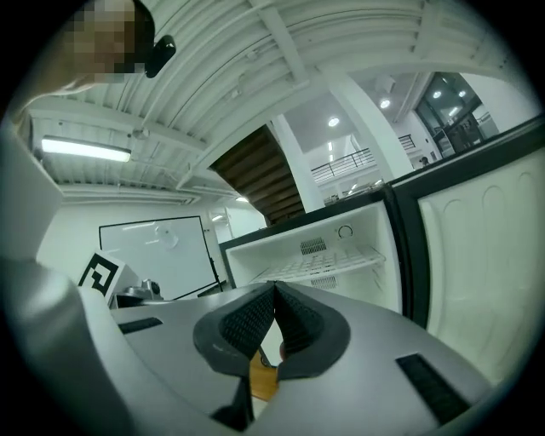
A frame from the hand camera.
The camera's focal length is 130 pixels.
- Depth ordering question: the point at column 380, row 138 in front of the point at column 197, row 210 relative to the camera? (yes/no)
- Yes.
- In this image, which is closer: the point at column 317, row 214 or the point at column 165, row 185?
- Between the point at column 165, row 185 and the point at column 317, row 214, the nearer to the camera turns out to be the point at column 317, row 214.
- Need depth of the point at column 230, row 194 from the camera. [centimetres]
- In this image, the depth of the point at column 230, row 194 is roughly 345 centimeters.
- Is it more than 60 centimeters from the camera to the point at column 183, row 243? (yes/no)
- Yes.
